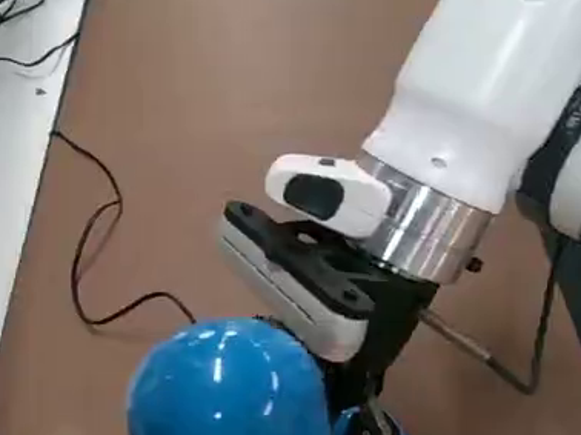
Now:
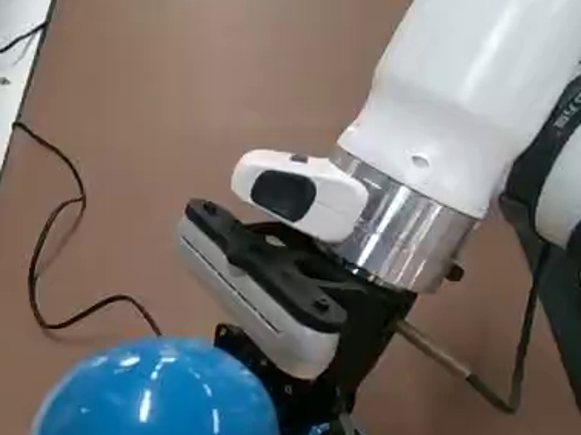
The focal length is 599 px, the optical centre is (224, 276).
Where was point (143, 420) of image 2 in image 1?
[217, 381]
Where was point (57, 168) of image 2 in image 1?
[94, 173]
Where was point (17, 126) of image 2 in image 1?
[55, 135]
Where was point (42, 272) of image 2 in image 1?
[84, 272]
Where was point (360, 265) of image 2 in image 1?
[386, 258]
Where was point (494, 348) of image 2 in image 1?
[515, 336]
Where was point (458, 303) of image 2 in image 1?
[478, 293]
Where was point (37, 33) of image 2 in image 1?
[70, 44]
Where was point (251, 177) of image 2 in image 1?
[283, 180]
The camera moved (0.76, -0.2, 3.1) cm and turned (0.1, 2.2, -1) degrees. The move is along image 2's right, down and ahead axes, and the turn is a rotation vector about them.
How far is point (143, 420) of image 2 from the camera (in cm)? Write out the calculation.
Same point in image 1: (217, 381)
Lens distortion: small
Corrected for the turn = (217, 381) rotated by (-0.1, -2.2, 1) degrees = (192, 382)
Parallax in x = 192 - 143 = 49 px
Pixels from centre = 192 - 224 = -32 px
Depth = (focal length * move right - pixels from centre * move ahead) / parallax = (599 * 0.76 - (-32) * 3.1) / 49 = (455.24 - (-99.2)) / 49 = 554.44 / 49 = 11.3 cm
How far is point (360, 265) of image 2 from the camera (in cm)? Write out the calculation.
Same point in image 1: (386, 258)
Lens distortion: small
Corrected for the turn = (386, 258) rotated by (-0.1, -2.2, 1) degrees = (362, 262)
Parallax in y = 262 - 265 = -3 px, too small to triangulate
Depth by eye ≈ 30.1 cm
